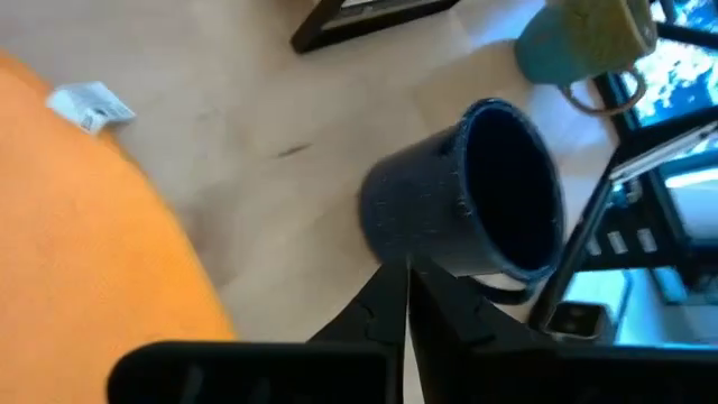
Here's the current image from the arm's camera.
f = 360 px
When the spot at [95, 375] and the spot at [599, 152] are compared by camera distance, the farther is the spot at [599, 152].
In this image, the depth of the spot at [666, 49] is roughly 0.534 m.
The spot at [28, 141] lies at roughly 0.143 m from the camera.
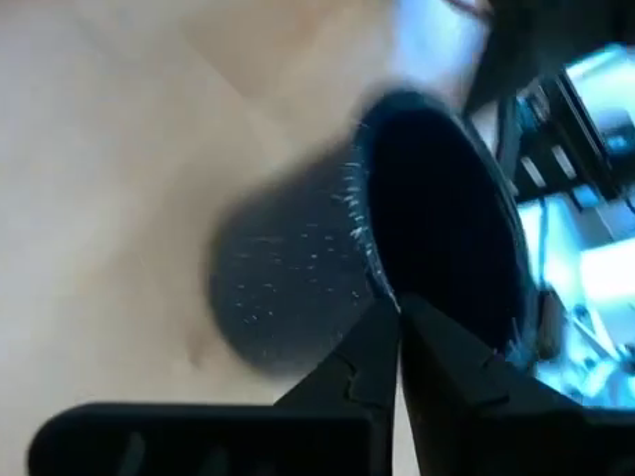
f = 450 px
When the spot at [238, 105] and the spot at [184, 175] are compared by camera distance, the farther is the spot at [238, 105].
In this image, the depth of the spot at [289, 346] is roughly 0.197 m.
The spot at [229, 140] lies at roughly 0.206 m from the camera.
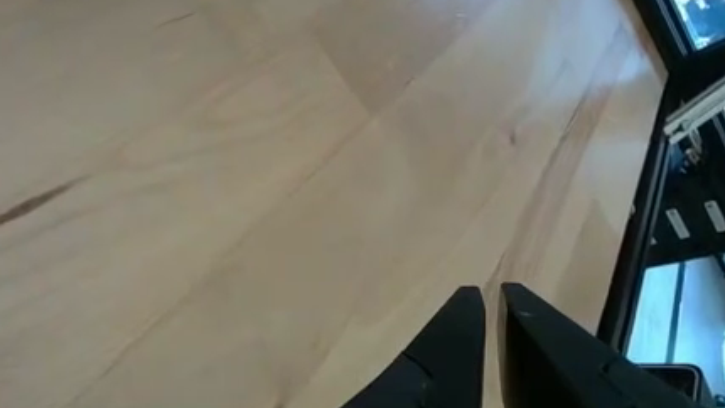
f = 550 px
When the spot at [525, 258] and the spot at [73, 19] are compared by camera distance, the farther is the spot at [525, 258].
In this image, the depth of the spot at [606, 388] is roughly 0.060 m.
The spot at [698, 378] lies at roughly 0.257 m from the camera.
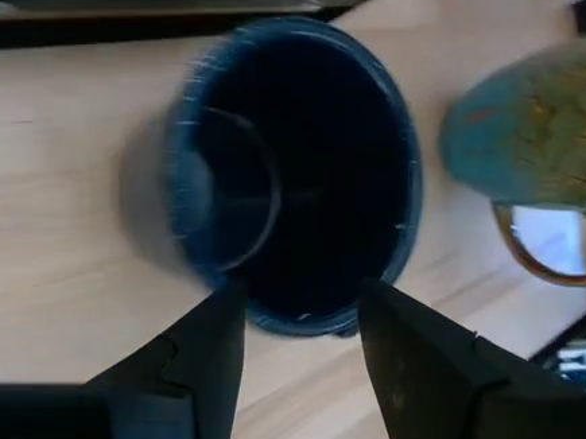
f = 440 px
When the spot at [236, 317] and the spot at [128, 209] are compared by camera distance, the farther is the spot at [128, 209].
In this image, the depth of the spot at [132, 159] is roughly 0.192 m.
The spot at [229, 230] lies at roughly 0.211 m from the camera.
